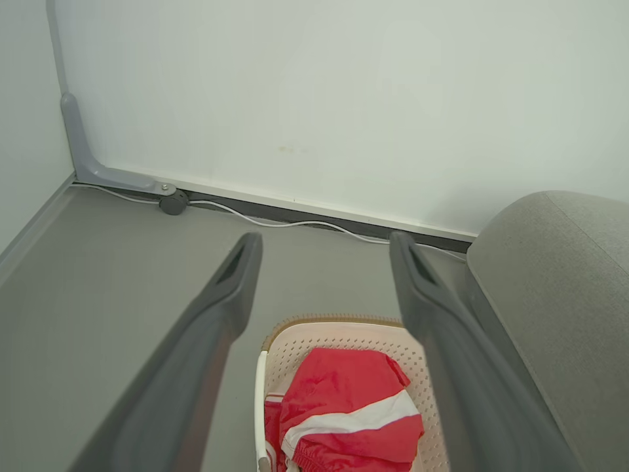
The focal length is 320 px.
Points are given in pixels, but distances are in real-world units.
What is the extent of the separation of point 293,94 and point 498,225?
1.481 feet

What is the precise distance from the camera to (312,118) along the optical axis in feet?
1.939

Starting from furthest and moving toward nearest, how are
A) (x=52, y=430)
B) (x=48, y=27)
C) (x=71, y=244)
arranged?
(x=71, y=244) → (x=48, y=27) → (x=52, y=430)

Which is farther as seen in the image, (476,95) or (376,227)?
(376,227)

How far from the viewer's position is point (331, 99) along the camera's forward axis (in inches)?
22.39

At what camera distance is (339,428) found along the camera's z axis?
0.366 metres

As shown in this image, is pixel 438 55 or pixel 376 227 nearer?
pixel 438 55

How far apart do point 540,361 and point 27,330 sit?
740mm

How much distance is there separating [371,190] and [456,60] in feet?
0.957

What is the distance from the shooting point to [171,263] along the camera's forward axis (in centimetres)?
57.7

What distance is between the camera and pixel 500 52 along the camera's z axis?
527mm

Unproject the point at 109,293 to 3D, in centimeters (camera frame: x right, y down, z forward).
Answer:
(-32.7, 9.1, 50.5)

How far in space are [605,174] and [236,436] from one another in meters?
0.921

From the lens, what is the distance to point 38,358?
0.415 metres

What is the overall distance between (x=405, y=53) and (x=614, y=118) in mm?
467

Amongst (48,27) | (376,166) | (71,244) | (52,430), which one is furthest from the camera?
(376,166)

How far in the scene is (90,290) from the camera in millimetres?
499

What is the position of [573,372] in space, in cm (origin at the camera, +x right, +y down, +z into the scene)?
(34.9, 18.4, 42.7)

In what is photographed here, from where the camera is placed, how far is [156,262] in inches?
22.42

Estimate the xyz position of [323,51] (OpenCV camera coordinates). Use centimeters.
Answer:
(1.3, -30.3, 51.4)

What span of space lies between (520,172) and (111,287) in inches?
33.07

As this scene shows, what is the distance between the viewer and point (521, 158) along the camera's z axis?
68.0 cm
